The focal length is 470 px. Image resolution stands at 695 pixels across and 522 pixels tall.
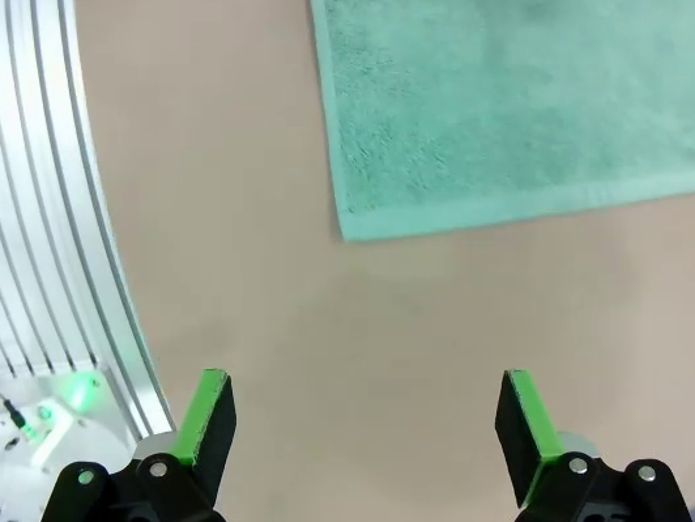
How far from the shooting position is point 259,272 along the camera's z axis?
0.275 m

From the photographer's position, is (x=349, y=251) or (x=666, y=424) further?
(x=666, y=424)

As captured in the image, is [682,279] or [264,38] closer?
[264,38]

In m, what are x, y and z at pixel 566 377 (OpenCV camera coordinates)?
(0.166, 0.088, 0.325)

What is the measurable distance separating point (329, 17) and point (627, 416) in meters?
0.389

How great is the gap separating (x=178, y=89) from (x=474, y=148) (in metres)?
0.171

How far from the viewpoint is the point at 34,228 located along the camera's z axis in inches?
15.24

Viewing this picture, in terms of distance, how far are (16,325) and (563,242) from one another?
20.45 inches

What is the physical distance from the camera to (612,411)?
34.5 cm

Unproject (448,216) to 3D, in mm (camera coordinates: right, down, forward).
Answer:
(60, -26, 275)

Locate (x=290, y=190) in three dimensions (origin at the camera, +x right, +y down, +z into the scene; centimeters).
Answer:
(-3.2, -3.9, 26.2)

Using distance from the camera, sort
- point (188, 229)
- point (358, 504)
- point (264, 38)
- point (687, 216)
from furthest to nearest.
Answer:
point (358, 504), point (687, 216), point (188, 229), point (264, 38)

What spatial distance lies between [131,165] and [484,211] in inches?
8.21

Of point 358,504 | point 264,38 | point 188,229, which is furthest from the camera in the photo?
point 358,504

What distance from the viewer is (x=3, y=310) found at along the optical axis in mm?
411

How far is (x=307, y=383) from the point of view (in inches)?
11.94

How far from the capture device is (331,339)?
29.4 cm

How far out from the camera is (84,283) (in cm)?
41.0

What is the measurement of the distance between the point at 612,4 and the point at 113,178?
32.7 cm

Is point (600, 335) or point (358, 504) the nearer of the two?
point (600, 335)

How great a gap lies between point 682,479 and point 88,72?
0.667 meters

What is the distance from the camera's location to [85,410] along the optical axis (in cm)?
43.7

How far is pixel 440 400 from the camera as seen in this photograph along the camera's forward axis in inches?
12.55
